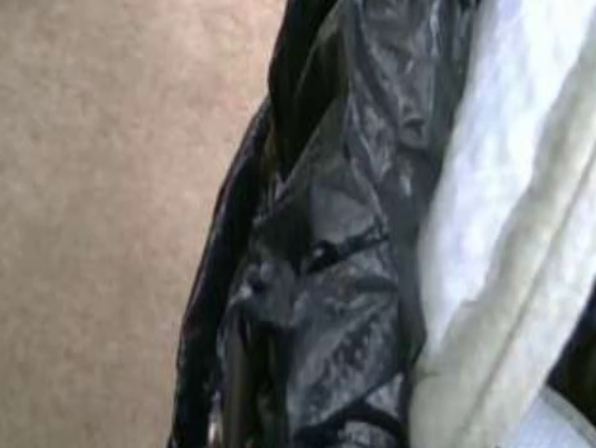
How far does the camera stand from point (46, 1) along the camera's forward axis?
531 mm

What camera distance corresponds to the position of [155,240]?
0.49 meters

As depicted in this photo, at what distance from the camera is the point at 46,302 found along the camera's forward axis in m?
0.43

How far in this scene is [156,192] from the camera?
510 millimetres

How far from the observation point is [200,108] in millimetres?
562

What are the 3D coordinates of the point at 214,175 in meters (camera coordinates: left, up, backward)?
(0.071, 0.030, -0.541)

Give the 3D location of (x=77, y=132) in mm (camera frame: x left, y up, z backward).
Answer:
(175, 54, -498)

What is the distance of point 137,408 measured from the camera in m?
0.43

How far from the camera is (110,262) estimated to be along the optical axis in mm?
468

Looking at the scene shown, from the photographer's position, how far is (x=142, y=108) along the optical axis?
1.750ft

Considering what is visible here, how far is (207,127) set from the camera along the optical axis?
556 mm

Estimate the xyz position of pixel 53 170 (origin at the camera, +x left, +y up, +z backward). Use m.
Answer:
(0.187, 0.030, -0.476)
